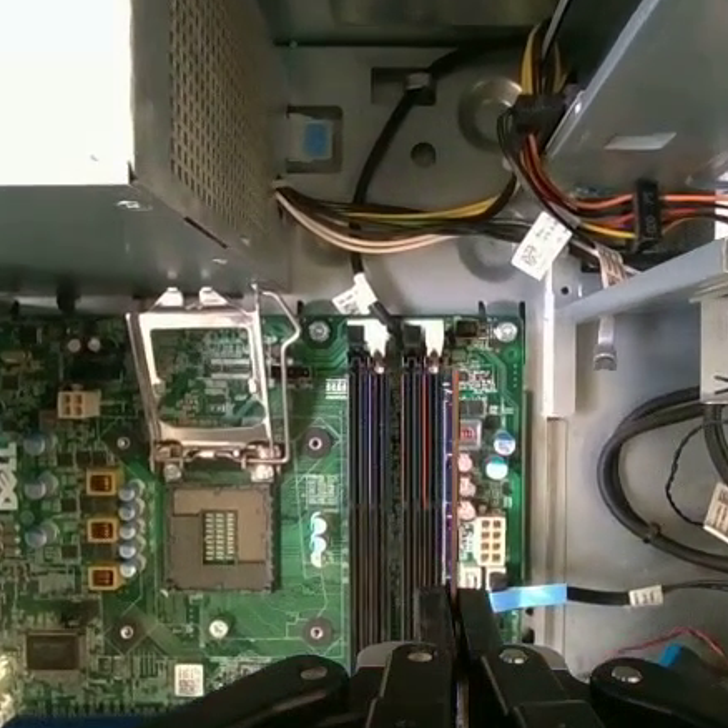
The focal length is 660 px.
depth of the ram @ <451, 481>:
24.8 cm
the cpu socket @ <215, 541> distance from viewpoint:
25.6 cm
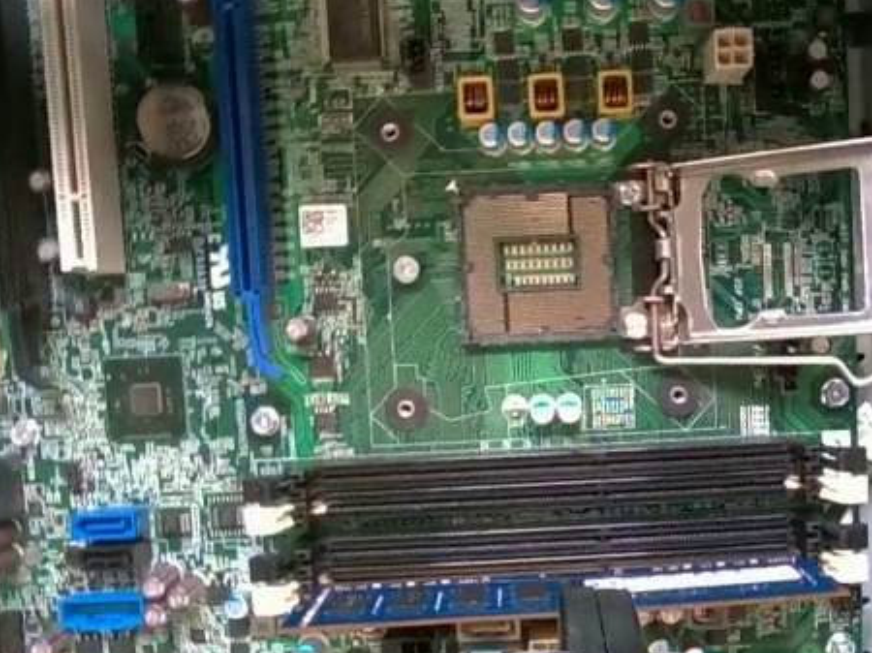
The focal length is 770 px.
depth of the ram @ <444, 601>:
19.0 cm
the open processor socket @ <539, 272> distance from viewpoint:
20.8 cm
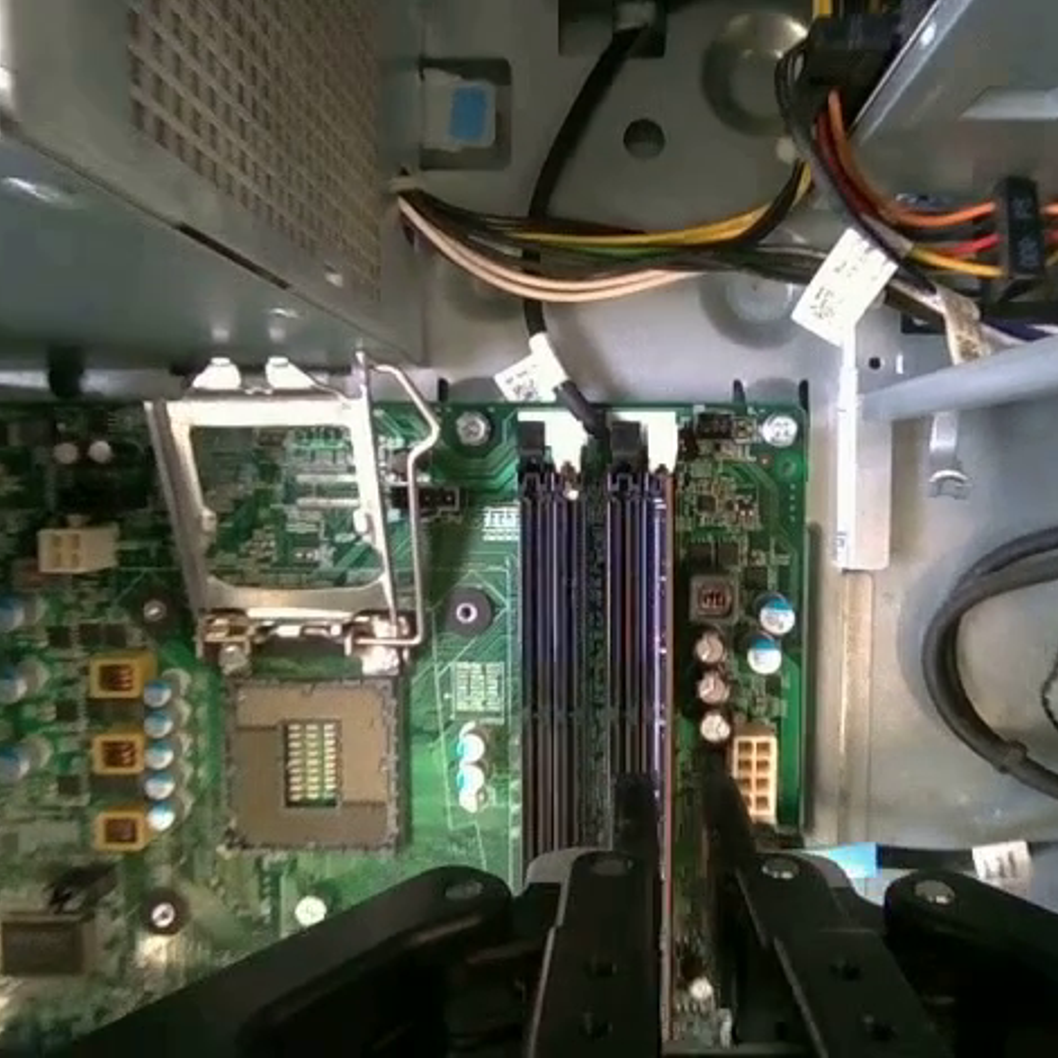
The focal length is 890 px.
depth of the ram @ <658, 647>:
20.2 cm
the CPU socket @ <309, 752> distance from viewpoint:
21.3 cm
